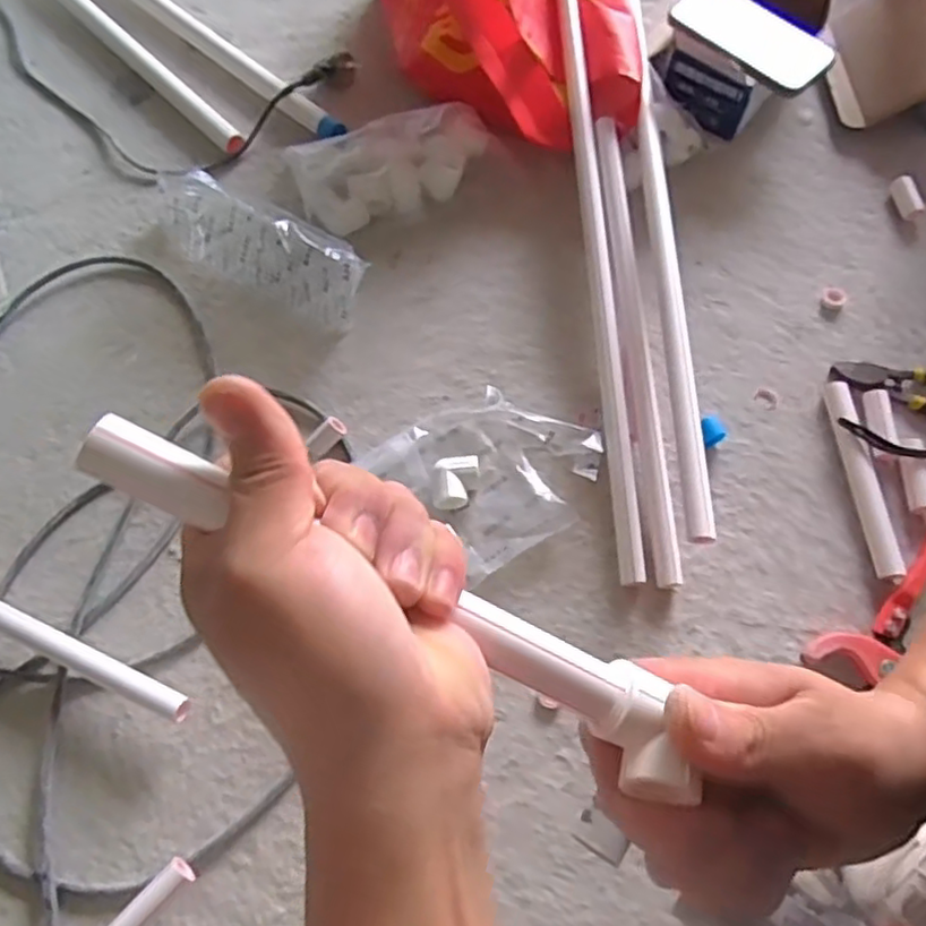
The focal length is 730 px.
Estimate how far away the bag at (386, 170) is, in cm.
77.5
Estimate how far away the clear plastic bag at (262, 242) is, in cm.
71.5
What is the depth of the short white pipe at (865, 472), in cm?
62.0
